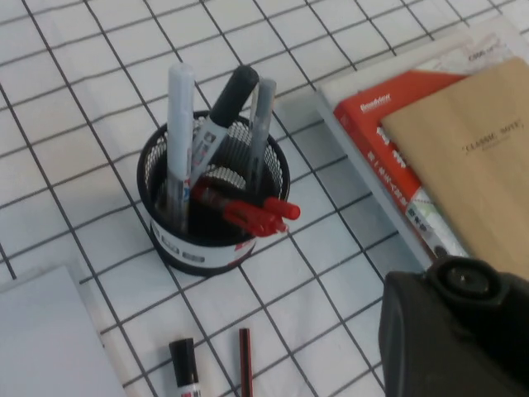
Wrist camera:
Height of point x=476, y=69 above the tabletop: 5.1 cm
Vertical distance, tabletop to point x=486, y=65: 5.0 cm
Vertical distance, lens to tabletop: 36.5 cm
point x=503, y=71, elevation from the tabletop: 5.8 cm
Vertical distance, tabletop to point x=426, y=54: 3.9 cm
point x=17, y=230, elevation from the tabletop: 0.0 cm
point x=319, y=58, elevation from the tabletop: 0.0 cm
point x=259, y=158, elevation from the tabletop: 9.3 cm
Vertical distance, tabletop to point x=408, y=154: 5.4 cm
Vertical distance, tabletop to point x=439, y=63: 4.6 cm
